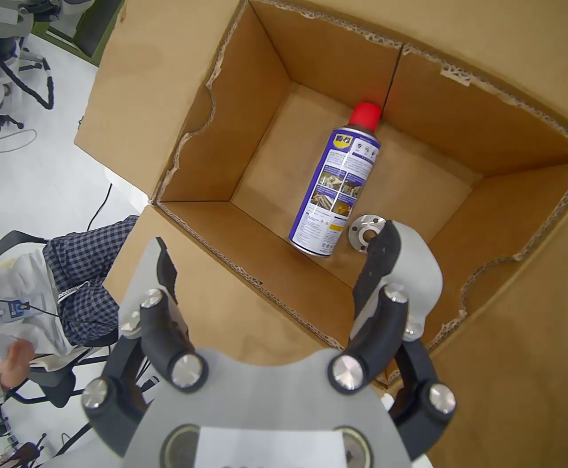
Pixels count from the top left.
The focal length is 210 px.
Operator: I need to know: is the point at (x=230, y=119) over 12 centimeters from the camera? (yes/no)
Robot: yes
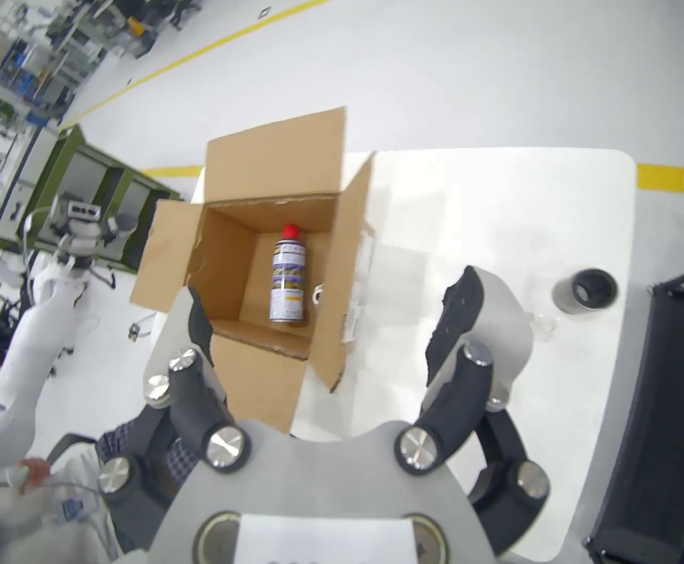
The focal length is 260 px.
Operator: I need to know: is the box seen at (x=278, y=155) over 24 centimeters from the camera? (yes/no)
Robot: yes
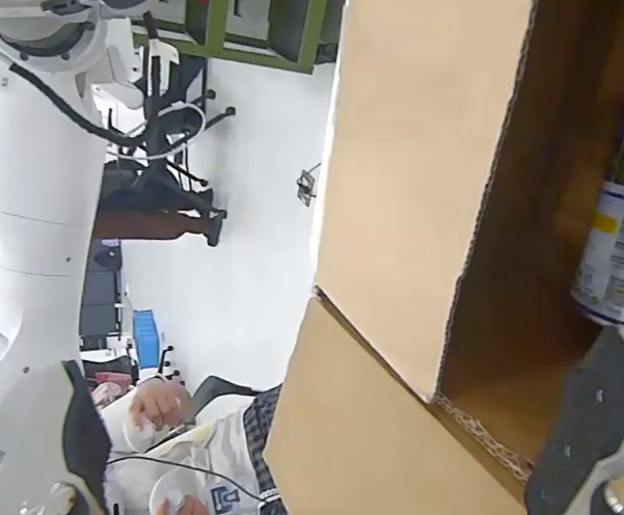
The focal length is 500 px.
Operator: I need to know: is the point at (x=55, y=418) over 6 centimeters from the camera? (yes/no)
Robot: yes
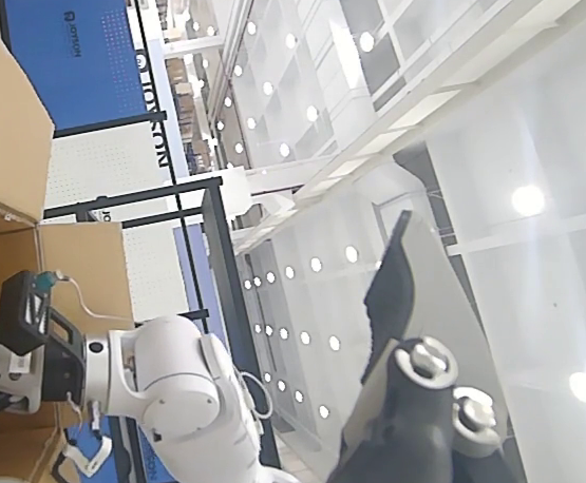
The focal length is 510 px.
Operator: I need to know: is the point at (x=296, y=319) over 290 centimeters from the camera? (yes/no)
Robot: yes
